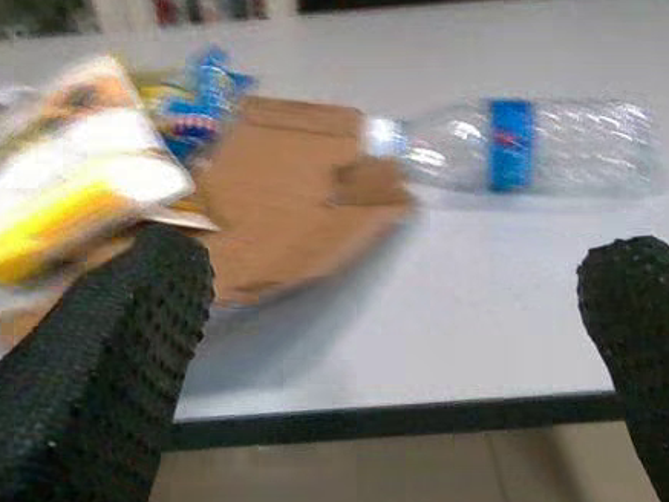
point (x=43, y=189) distance from lens (centimetres):
32.2
range offset point (x=611, y=152) behind point (x=114, y=444) (centimetres):
24.9
point (x=481, y=426) distance from viewpoint (centimetres):
22.5
foreground pick, point (x=29, y=455) vs point (x=253, y=420):
point (x=29, y=455)
3D distance between point (x=611, y=152) and point (x=481, y=426) (centimetres):
17.6
estimated depth of point (x=101, y=6) (centimetres):
121.9
dist point (x=101, y=6) to point (x=29, y=455) (centimetres):
134.1
